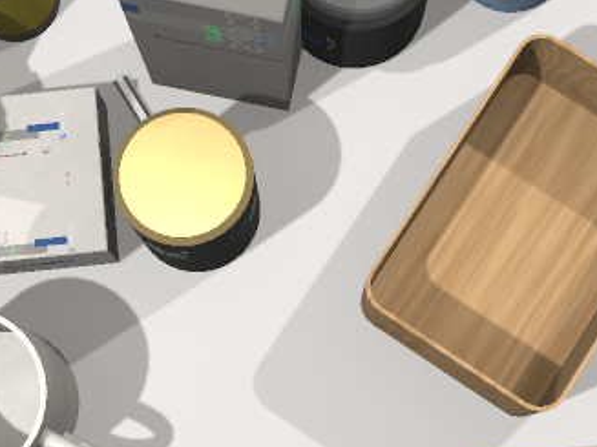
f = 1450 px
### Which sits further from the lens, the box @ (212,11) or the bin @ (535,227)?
Farther: the bin

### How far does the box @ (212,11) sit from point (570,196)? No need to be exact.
I'd say 269 millimeters.

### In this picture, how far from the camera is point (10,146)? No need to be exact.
Close to 819 millimeters.

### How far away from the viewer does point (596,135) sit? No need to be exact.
I'd estimate 865 millimeters.

